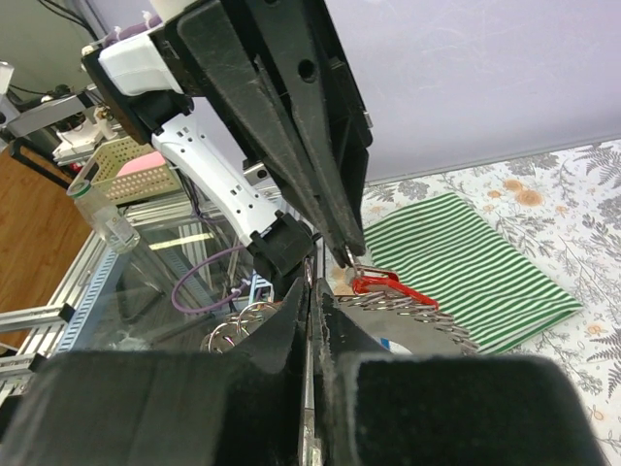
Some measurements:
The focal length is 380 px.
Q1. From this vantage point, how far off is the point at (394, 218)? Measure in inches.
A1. 25.2 in or so.

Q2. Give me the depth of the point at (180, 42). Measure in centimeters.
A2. It's roughly 16.4 cm from the lens.

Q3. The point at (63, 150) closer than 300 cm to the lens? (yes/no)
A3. yes

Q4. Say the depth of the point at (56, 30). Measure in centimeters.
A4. Maybe 194.2 cm.

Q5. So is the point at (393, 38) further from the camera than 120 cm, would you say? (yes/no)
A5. no

